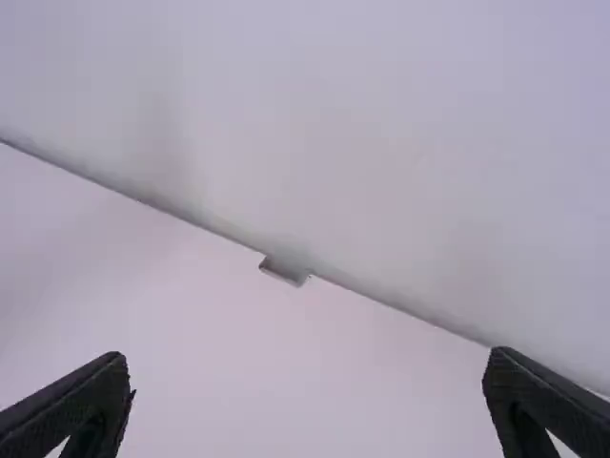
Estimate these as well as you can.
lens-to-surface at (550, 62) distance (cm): 29.8
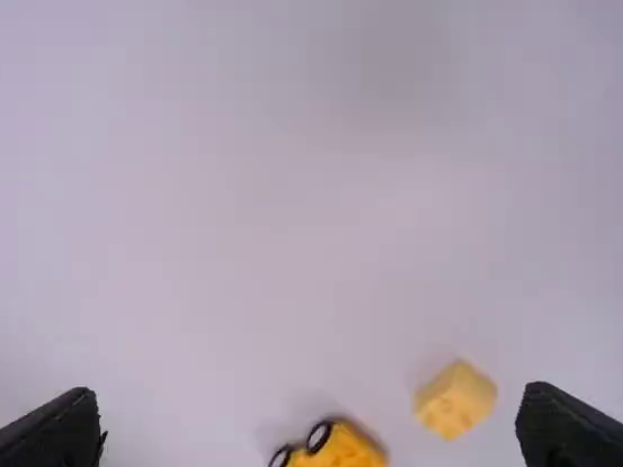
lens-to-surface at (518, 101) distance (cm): 22.5
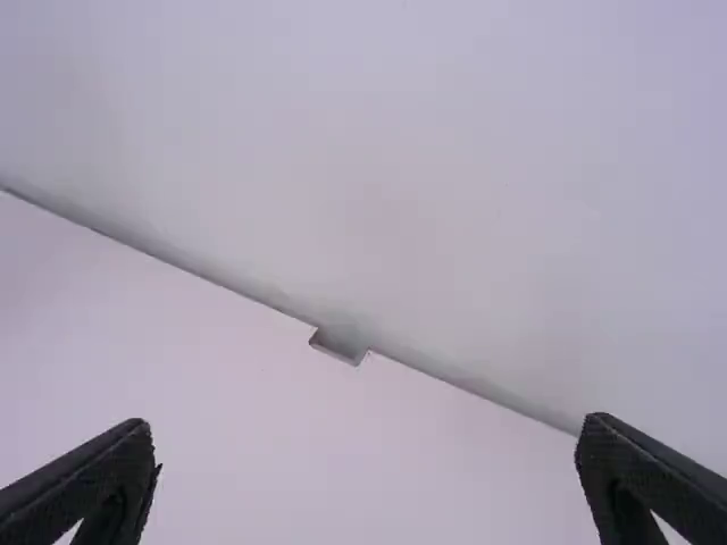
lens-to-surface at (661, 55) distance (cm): 29.2
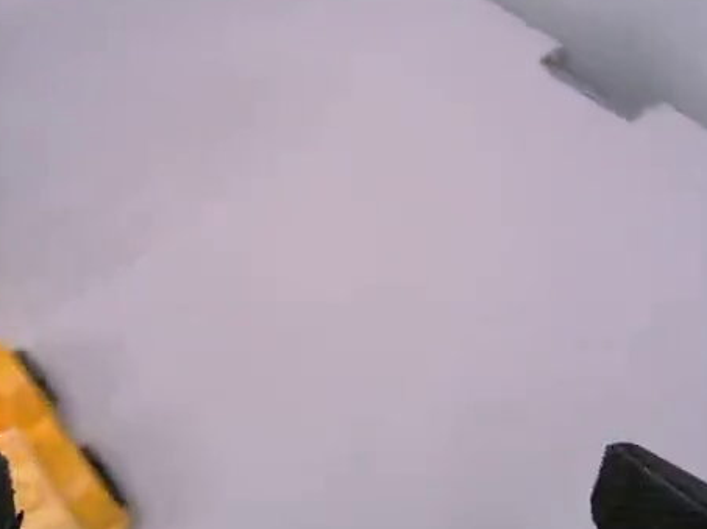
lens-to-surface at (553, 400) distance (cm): 26.1
